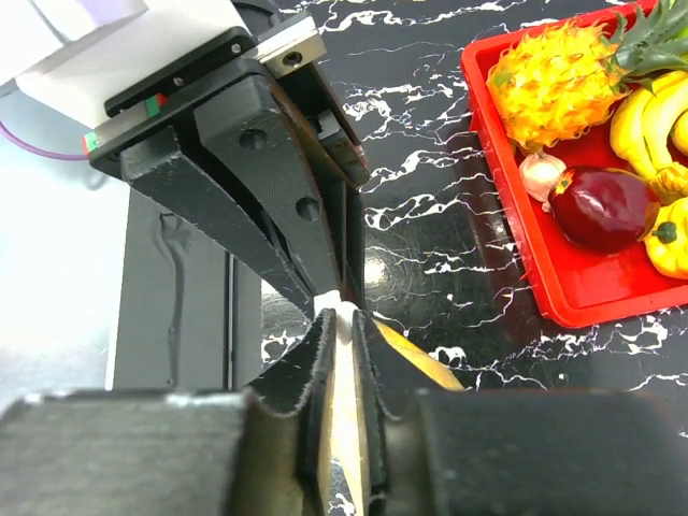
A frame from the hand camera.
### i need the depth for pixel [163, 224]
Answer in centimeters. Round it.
48cm

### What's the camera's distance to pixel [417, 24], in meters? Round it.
0.53m

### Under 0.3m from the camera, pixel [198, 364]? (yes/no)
No

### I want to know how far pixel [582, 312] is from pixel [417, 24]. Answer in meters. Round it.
0.41m

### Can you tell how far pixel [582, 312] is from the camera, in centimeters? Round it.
33cm

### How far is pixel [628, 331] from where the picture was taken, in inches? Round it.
16in

